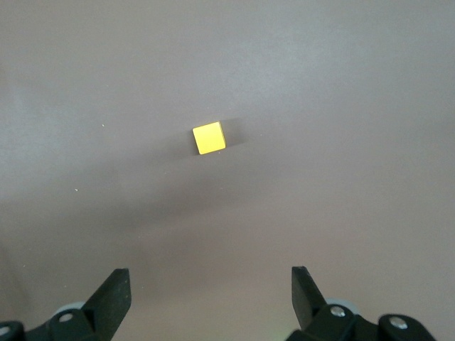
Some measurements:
<question>Gripper-to-yellow block alignment offset, please. Give it in centimeters.</question>
<answer>Approximately 2.2 cm left and 8.3 cm up.</answer>
<question>What's the distance from my viewpoint to the yellow block? Give it in centimeters.</question>
<answer>The depth is 50.6 cm.</answer>
